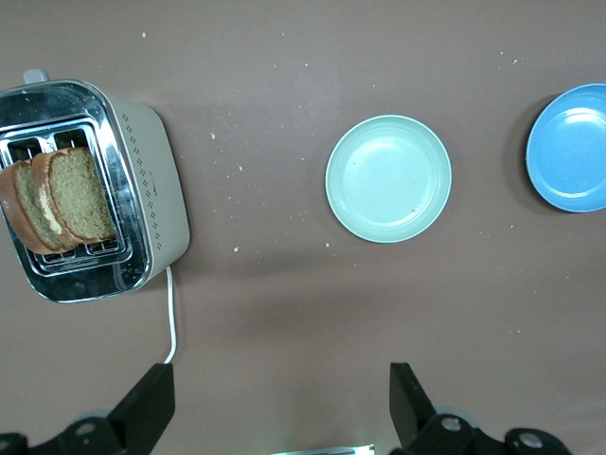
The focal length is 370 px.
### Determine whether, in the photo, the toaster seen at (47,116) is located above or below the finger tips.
Above

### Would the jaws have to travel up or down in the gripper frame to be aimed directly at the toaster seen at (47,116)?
Up

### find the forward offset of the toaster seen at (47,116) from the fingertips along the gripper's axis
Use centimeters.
24.3 centimeters

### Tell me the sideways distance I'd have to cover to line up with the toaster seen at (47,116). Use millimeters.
Left 269 millimeters

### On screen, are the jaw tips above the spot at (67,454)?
Yes

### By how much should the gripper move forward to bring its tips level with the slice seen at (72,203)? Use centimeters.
23.2 centimeters

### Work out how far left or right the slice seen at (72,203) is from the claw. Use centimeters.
Left 24.0 centimeters

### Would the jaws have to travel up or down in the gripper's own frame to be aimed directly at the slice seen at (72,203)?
Up

